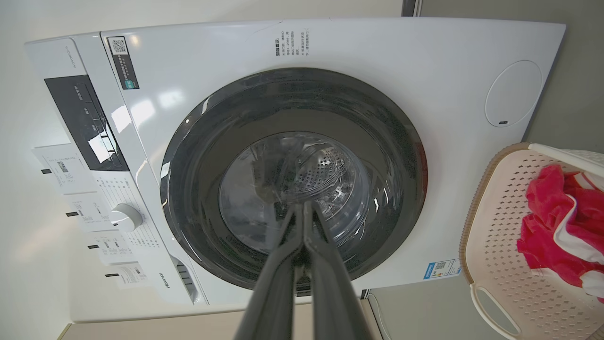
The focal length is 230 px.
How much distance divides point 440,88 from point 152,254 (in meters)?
0.66

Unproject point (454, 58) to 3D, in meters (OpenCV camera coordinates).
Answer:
(0.227, -0.170, 0.347)

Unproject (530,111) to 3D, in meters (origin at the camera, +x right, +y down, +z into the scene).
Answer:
(0.400, -0.106, 0.401)

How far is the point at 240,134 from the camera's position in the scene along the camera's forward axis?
36.6 centimetres

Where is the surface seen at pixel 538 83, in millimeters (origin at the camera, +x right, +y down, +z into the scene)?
(392, -147, 376)

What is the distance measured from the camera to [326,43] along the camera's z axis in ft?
1.06

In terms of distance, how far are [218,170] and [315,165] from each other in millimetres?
190

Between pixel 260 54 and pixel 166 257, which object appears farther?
pixel 166 257

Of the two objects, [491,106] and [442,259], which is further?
[442,259]

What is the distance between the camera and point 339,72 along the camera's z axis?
34.3 centimetres

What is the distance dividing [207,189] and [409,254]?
48.9 cm

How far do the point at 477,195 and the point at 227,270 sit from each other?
518mm

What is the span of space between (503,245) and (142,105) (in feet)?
2.25

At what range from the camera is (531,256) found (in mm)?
426

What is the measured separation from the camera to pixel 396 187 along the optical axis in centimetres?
44.2

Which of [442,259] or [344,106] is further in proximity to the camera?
[442,259]

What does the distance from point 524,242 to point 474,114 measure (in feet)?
0.87

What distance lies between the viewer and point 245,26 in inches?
11.79

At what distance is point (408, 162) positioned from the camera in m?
0.41

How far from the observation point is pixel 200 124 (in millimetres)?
344

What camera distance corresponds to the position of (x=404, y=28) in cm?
32.1
